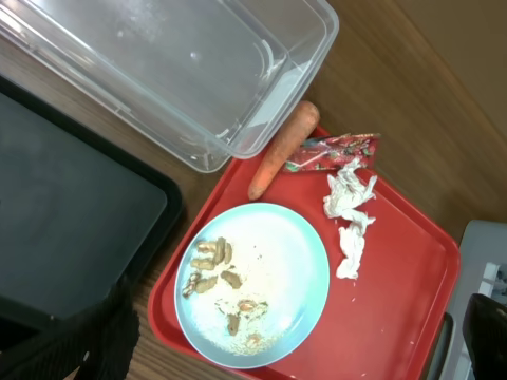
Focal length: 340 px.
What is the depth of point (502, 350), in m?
0.078
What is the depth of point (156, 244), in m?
0.346
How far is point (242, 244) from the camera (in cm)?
39.1
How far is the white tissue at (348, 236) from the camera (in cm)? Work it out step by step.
Physical size: about 15.5 cm
Edges: (346, 278), (352, 162)
Size in the image = sqrt((352 - 346)^2 + (278 - 162)^2) = 116 px
Distance from the camera = focal length * physical size / size in the image = 340 * 15.5 / 116 = 45.4 cm
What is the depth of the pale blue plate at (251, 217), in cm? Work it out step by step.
Physical size: about 18.4 cm
Edges: (192, 345), (312, 226)
Size in the image = sqrt((312 - 192)^2 + (345 - 226)^2) = 169 px
Distance from the camera = focal length * physical size / size in the image = 340 * 18.4 / 169 = 37.0 cm
